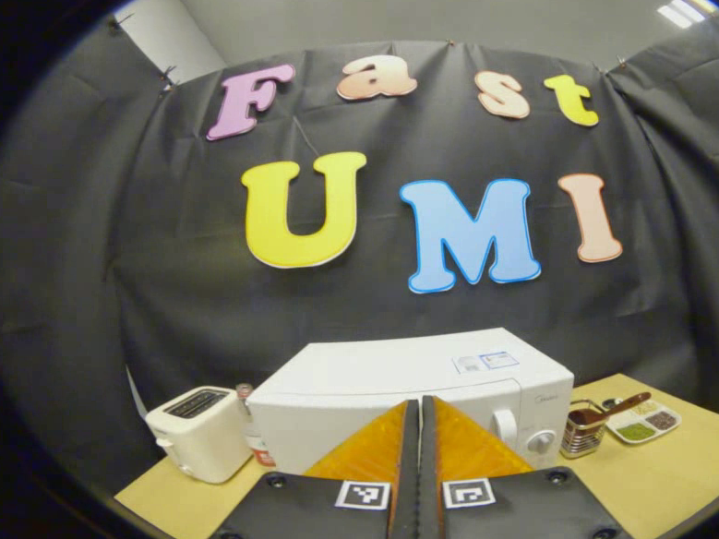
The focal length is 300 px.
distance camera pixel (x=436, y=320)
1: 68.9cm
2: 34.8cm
1: 68.9cm
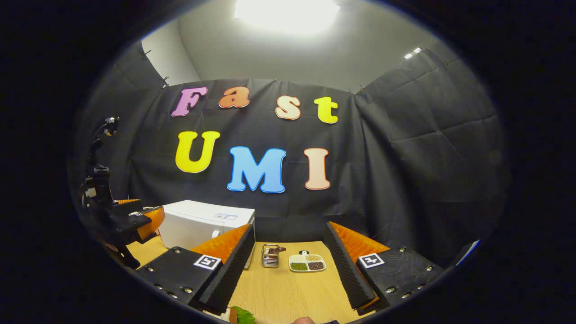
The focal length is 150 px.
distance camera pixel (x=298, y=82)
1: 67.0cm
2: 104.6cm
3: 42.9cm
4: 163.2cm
2: 104.6cm
